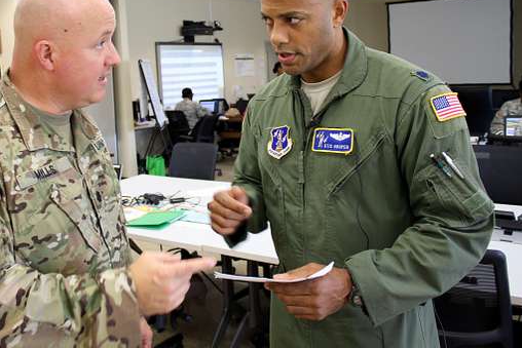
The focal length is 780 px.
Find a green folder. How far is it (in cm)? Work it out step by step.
Position in the image: (155, 219)
Opposite edges: (126, 224), (184, 213)
Apparent size = √((184 − 126)² + (224 − 213)²) = 59 px
Physical size ≈ 19.0 cm
Depth = focal length × physical size ÷ apparent size = 780 × 19.0 ÷ 59 = 251.2 cm
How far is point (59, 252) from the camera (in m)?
1.57
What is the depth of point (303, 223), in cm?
170.0
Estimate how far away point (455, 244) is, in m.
1.59
